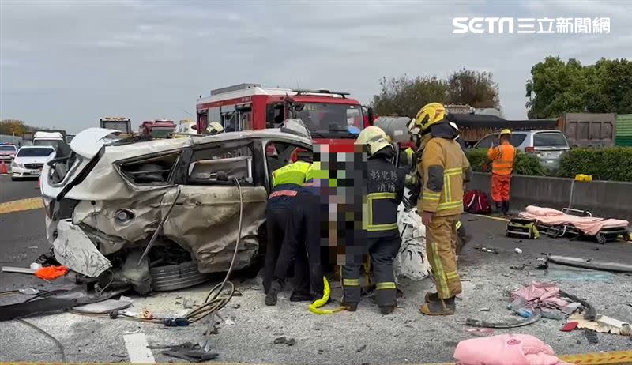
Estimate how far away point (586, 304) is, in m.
4.92
